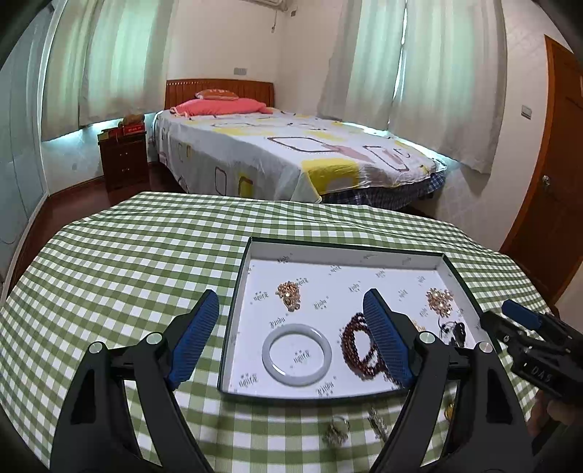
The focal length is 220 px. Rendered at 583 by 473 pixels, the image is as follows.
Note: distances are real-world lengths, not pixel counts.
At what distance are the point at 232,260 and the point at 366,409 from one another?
25.4 cm

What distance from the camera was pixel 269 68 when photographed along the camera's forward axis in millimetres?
2256

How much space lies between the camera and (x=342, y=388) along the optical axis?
0.174 metres

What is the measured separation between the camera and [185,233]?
0.346 m

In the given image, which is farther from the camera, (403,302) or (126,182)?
(126,182)

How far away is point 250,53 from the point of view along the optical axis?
1.987m

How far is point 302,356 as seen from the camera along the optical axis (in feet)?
0.659

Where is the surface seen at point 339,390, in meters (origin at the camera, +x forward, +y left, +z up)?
(0.172, -0.044, -0.146)

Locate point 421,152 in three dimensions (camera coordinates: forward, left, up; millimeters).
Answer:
(1365, -942, 604)

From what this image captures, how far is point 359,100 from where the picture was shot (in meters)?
1.612

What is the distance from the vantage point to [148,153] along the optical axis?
5.888ft

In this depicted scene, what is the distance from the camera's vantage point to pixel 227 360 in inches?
6.58

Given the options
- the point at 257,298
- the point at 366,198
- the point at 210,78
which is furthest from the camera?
the point at 210,78

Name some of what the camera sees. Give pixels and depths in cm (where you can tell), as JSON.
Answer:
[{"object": "pale white bangle", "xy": [297, 354]}, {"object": "dark red bead bracelet", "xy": [355, 346]}, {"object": "green-and-white checked tablecloth", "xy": [128, 277], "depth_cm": 24.6}]

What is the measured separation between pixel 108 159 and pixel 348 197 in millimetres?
1912

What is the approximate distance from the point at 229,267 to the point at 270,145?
18.37 inches

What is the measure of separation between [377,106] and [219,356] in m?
1.913

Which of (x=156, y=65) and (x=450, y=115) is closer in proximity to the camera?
(x=450, y=115)
